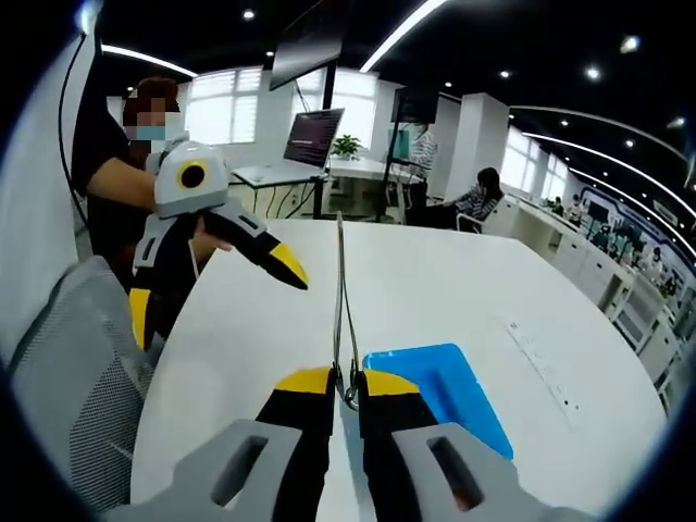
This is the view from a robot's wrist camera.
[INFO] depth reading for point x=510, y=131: 348 centimetres
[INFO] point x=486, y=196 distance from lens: 170 centimetres
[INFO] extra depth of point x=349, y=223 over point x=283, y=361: 44 centimetres
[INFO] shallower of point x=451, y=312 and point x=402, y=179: point x=451, y=312
